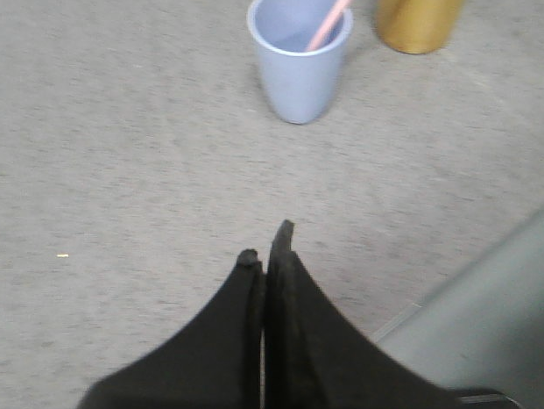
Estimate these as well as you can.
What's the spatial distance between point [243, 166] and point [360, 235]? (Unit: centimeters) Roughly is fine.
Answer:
12 cm
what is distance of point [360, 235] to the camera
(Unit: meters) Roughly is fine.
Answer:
0.36 m
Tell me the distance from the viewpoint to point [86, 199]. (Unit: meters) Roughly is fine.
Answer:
0.39 m
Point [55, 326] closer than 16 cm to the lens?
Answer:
no
